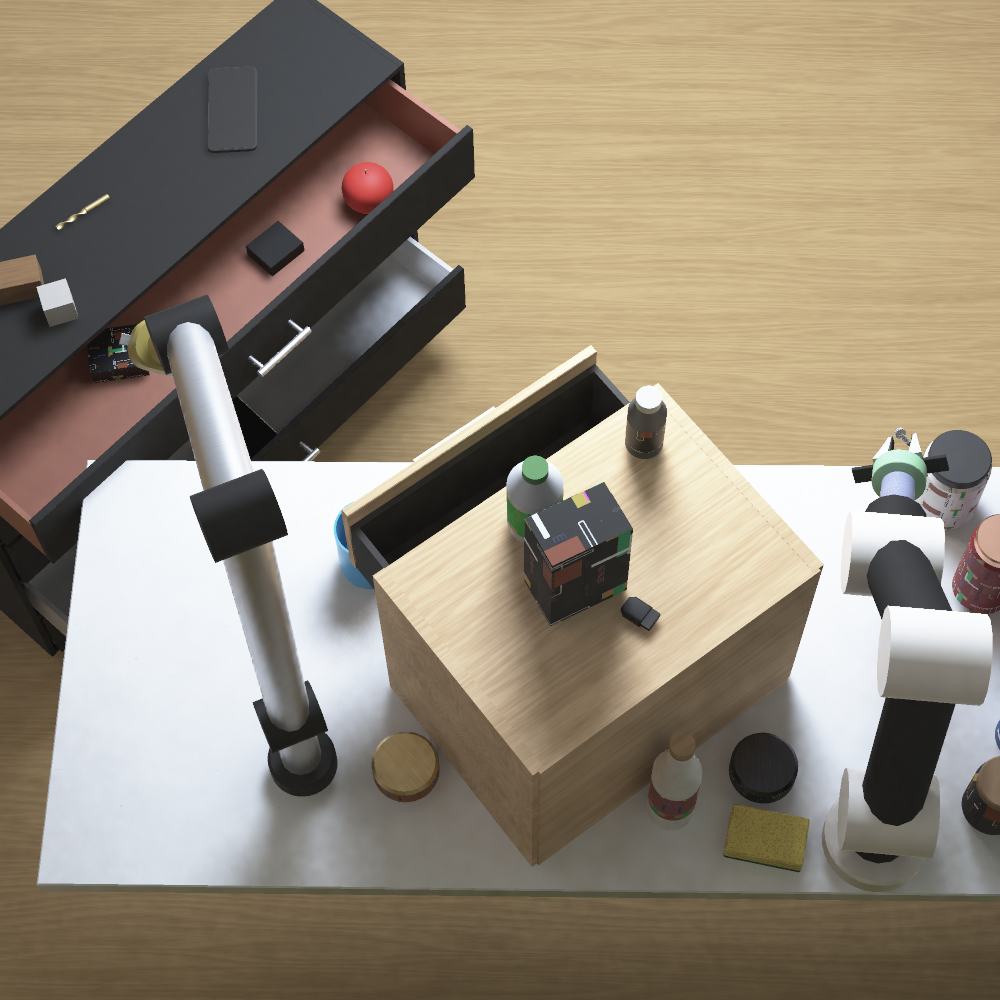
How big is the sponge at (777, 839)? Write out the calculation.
True size ~ 9.7 cm
Endpoints: (728, 830), (805, 845)
Size in pixels = sqrt((805 - 728)**2 + (845 - 830)**2) = 78 px
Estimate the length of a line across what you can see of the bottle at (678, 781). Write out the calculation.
True size ~ 5.8 cm
Endpoints: (651, 776), (699, 785)
Size in pixels = sqrt((699 - 651)**2 + (785 - 776)**2) = 49 px
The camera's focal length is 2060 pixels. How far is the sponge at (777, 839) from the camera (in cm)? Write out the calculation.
Depth = focal length * true size / size in pixels = 2060 * 9.7 / 78 = 256.2 cm
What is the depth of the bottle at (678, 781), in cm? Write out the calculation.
Depth = focal length * true size / size in pixels = 2060 * 5.8 / 49 = 243.8 cm
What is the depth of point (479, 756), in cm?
245.1
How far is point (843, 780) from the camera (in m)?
2.500
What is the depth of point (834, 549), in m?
2.763
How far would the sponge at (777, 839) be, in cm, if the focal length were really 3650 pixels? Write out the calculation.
Depth = focal length * true size / size in pixels = 3650 * 9.7 / 78 = 453.9 cm
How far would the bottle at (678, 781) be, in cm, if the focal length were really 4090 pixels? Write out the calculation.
Depth = focal length * true size / size in pixels = 4090 * 5.8 / 49 = 484.1 cm
